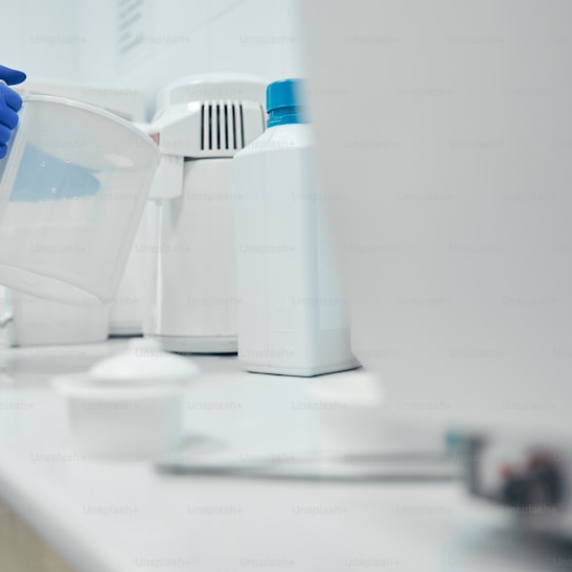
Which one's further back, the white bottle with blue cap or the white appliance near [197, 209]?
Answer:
white appliance
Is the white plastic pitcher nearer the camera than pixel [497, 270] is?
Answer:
no
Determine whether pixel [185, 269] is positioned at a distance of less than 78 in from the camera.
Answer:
yes
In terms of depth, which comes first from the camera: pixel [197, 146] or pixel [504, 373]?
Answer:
pixel [504, 373]
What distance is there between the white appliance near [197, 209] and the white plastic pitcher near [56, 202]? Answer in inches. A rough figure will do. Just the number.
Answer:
9
